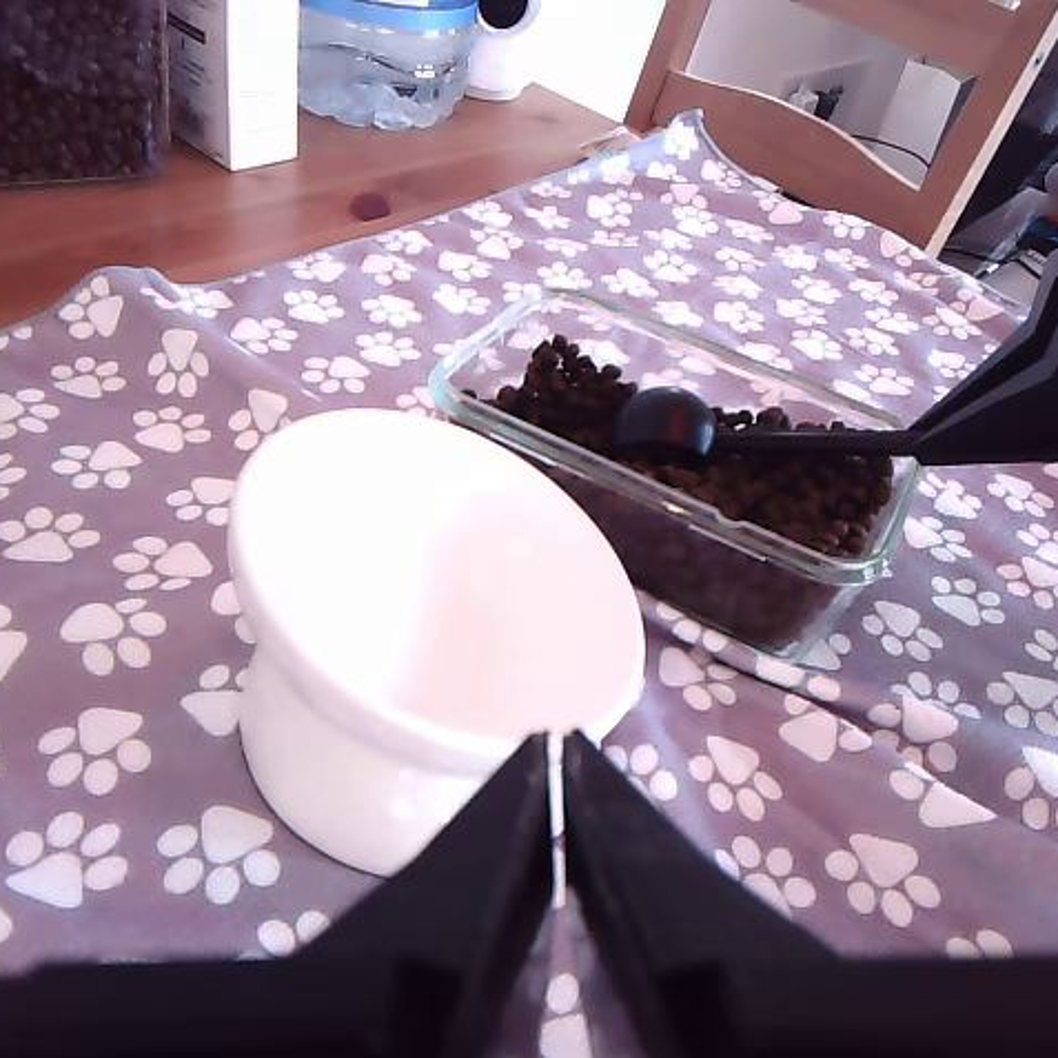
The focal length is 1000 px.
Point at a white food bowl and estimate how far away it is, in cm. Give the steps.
Position in the image: (418, 619)
Opposite edges: (238, 713), (571, 501)
Size in pixels = √((571 - 238)² + (713 - 501)²) = 395 px
True size ≈ 13.0 cm
Distance = focal length · true size / size in pixels = 1000 · 13.0 / 395 = 32.9 cm
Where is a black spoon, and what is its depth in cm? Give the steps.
Position in the image: (668, 420)
Opposite edges: (621, 413), (889, 454)
Size in pixels = √((889 - 621)² + (454 - 413)²) = 271 px
True size ≈ 10.6 cm
Distance = focal length · true size / size in pixels = 1000 · 10.6 / 271 = 39.1 cm
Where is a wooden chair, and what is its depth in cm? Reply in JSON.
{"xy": [799, 149], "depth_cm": 80.8}
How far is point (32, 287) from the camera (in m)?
0.51
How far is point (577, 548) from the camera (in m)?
0.34
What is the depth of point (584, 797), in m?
0.11
